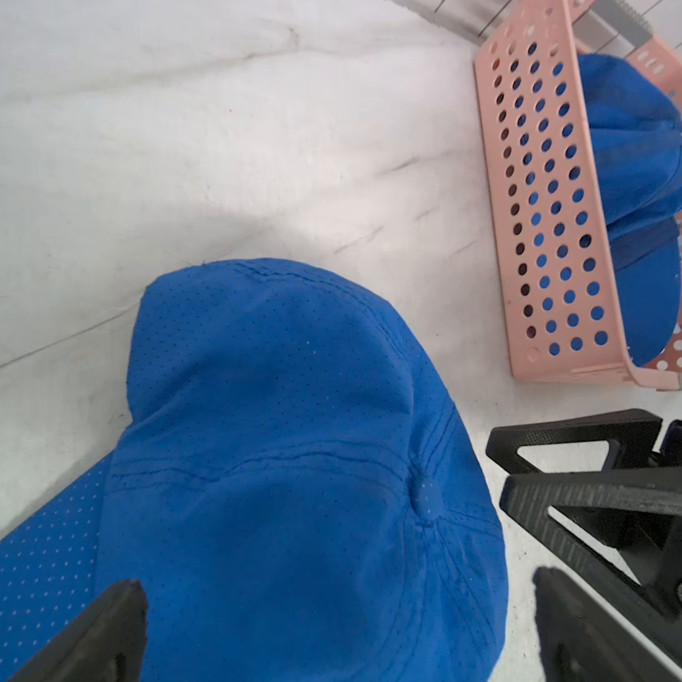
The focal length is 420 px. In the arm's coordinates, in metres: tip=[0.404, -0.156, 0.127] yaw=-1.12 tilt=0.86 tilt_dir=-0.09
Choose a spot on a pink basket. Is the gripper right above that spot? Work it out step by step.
Pink basket: pixel (567, 342)
Going straight down, the gripper lands at: (195, 531)
Error right in the image ≈ 0.221 m
Error up in the image ≈ 0.099 m
Image right, in the arm's axes = (cos(yaw), sin(yaw)) = (cos(-1.12), sin(-1.12)) = (0.436, -0.900)
Image up, in the arm's axes = (-sin(yaw), cos(yaw)) = (0.900, 0.436)
Move = error right * image right + error up * image up = 0.221 * (0.436, -0.900) + 0.099 * (0.900, 0.436) = (0.185, -0.156) m
Goal = tip + move = (0.404, -0.156) + (0.185, -0.156) = (0.589, -0.312) m
Length of the move = sqrt(0.185^2 + (-0.156)^2) = 0.242 m
Lined up (within 0.02 m)? 0.242 >= 0.02, so no
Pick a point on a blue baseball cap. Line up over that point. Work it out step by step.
Blue baseball cap: pixel (645, 155)
Going straight down, the gripper lands at: (195, 531)
Error right in the image ≈ 0.292 m
Error up in the image ≈ 0.234 m
Image right, in the arm's axes = (cos(yaw), sin(yaw)) = (cos(-1.12), sin(-1.12)) = (0.436, -0.900)
Image up, in the arm's axes = (-sin(yaw), cos(yaw)) = (0.900, 0.436)
Move = error right * image right + error up * image up = 0.292 * (0.436, -0.900) + 0.234 * (0.900, 0.436) = (0.338, -0.161) m
Goal = tip + move = (0.404, -0.156) + (0.338, -0.161) = (0.742, -0.317) m
Length of the move = sqrt(0.338^2 + (-0.161)^2) = 0.374 m
Lined up before the move (within 0.02 m)? 0.374 >= 0.02, so no
